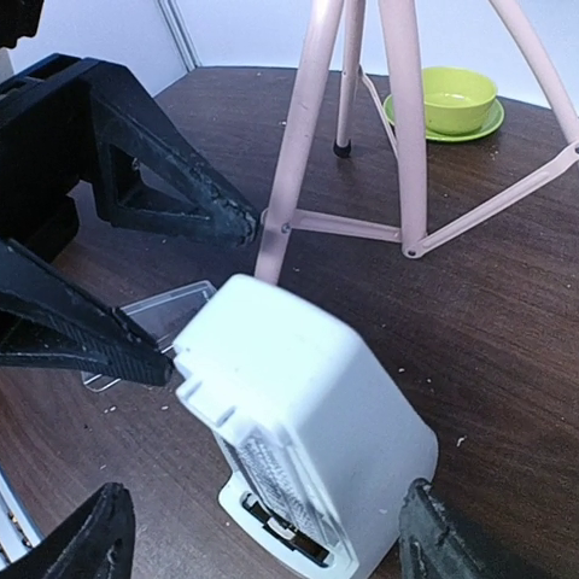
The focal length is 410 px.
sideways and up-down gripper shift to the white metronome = right 13 mm, up 21 mm
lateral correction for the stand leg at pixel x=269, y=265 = right 4 mm
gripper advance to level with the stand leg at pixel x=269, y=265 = 131 mm
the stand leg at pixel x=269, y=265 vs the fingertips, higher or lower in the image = higher
